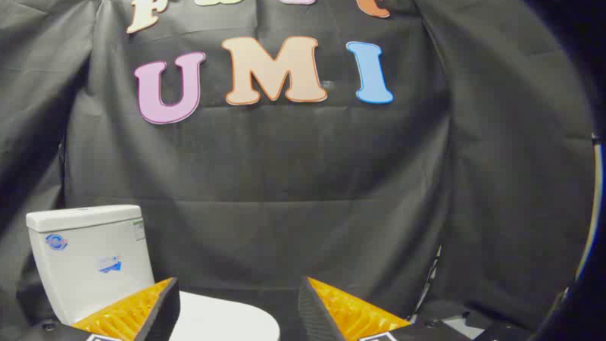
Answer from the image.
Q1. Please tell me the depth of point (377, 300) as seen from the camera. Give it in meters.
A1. About 0.832 m from the camera.

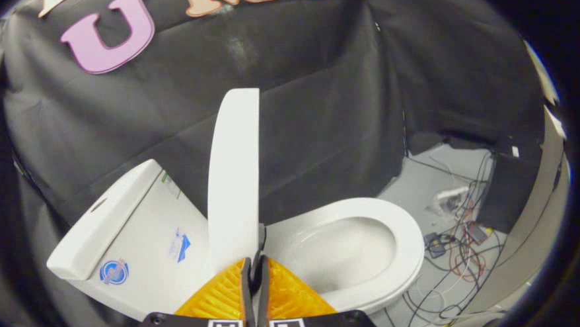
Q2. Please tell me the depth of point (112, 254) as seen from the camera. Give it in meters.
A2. About 0.189 m from the camera.

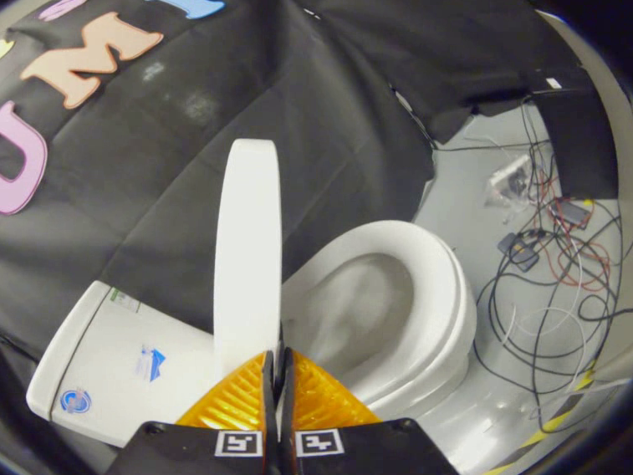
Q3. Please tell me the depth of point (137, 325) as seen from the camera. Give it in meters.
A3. About 0.385 m from the camera.

